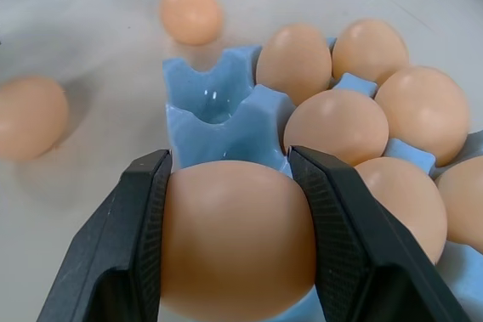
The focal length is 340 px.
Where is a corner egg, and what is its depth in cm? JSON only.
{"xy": [238, 236], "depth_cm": 7.3}
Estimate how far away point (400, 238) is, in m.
0.06
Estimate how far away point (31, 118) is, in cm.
16.6
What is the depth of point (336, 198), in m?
0.07
